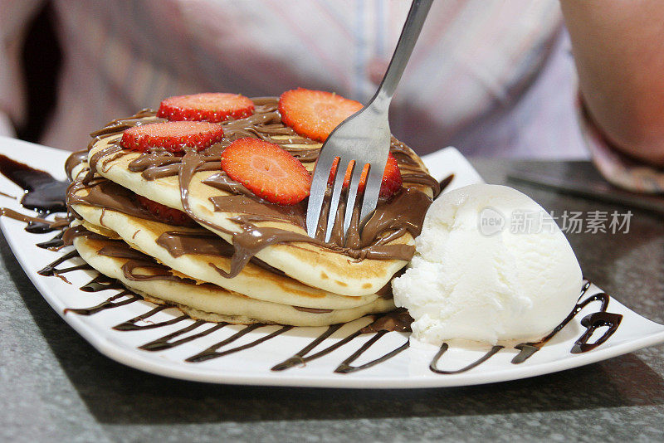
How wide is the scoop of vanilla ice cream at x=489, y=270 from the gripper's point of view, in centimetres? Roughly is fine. 6 centimetres.
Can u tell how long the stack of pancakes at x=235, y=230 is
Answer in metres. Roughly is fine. 0.12 metres.
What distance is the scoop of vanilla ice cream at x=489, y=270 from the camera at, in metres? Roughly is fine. 0.30 metres.
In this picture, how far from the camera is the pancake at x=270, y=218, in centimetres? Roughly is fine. 29 centimetres.
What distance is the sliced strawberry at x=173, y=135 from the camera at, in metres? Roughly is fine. 0.31 metres.
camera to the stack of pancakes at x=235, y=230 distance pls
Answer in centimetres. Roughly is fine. 29 centimetres.
